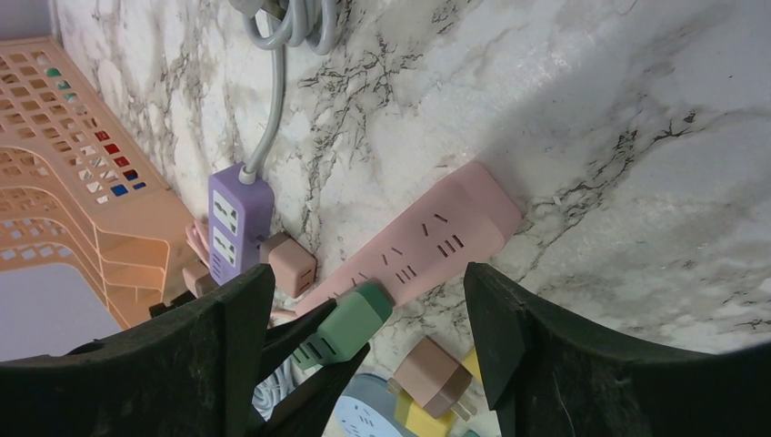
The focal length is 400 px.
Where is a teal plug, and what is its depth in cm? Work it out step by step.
Position in the image: (362, 311)
Edges: (328, 317), (361, 347)
Size in the image = sqrt((361 - 328)^2 + (347 - 317)^2) = 45 px
Actual size: about 2.6 cm
Distance = focal length * actual size / size in the image = 400 * 2.6 / 45 = 23.1 cm
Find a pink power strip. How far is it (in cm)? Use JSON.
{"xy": [456, 227], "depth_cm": 19.4}
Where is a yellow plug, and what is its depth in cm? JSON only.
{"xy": [466, 363], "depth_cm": 27.7}
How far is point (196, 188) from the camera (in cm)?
43.0
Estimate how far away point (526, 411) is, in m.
0.088
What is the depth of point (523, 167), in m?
0.188
